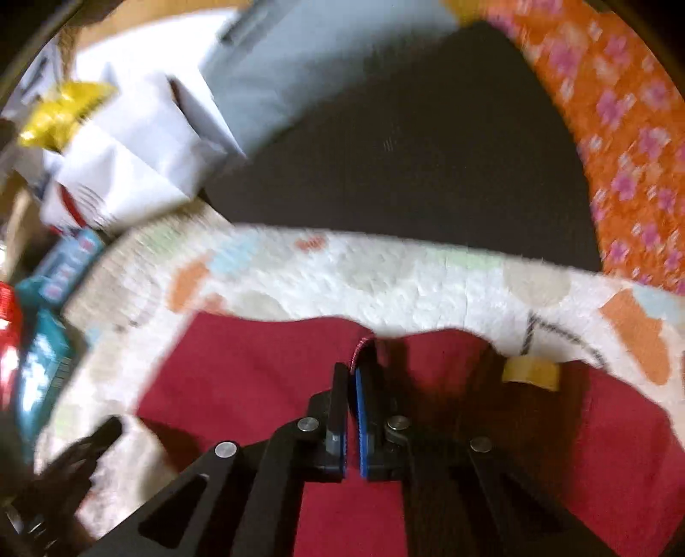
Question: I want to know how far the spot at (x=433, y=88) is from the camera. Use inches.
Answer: 7 in.

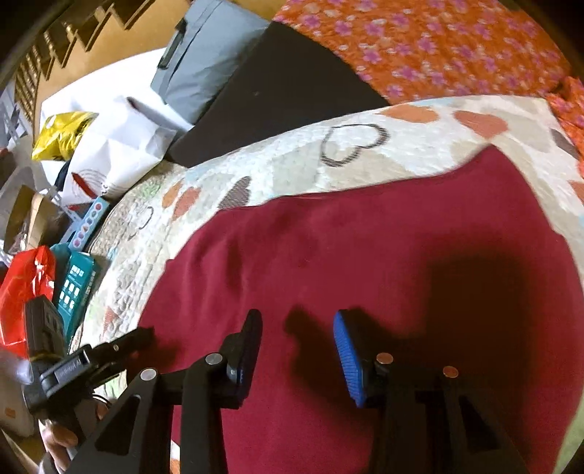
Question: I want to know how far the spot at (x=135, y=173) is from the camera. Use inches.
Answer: 22 in.

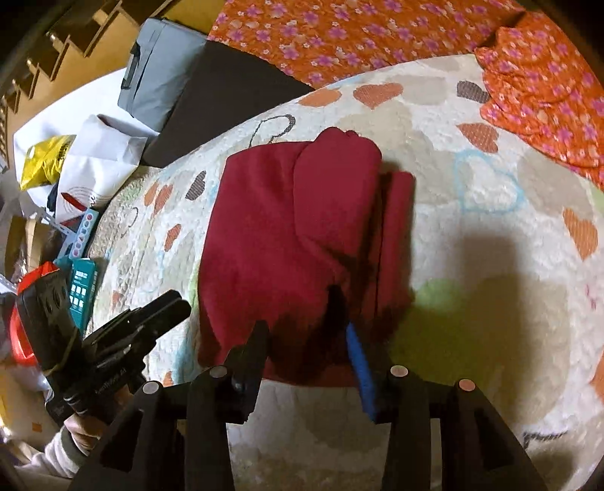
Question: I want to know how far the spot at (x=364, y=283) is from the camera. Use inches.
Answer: 7 in.

